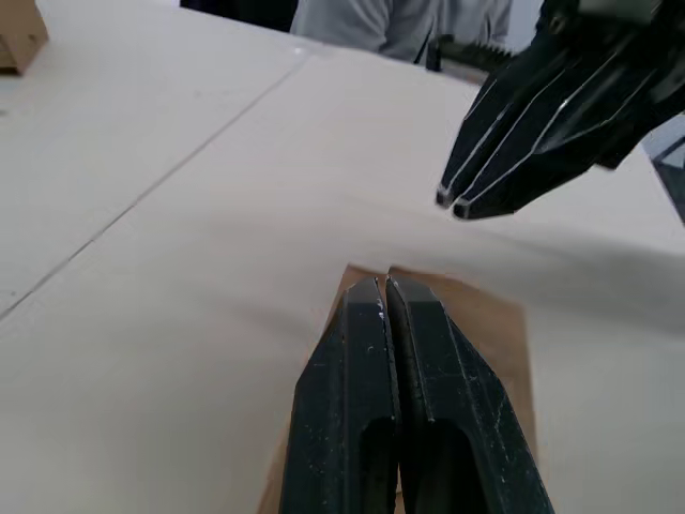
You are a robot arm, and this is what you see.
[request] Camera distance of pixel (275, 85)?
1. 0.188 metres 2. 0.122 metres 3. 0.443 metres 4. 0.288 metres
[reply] 3
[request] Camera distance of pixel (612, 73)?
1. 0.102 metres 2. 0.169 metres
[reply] 1
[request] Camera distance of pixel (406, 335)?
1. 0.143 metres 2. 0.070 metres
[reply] 2
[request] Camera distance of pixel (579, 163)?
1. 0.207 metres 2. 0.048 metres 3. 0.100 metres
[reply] 3
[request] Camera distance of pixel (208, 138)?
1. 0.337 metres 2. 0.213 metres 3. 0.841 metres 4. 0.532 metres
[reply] 1
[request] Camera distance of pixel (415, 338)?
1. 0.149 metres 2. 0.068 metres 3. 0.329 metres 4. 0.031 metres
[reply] 2
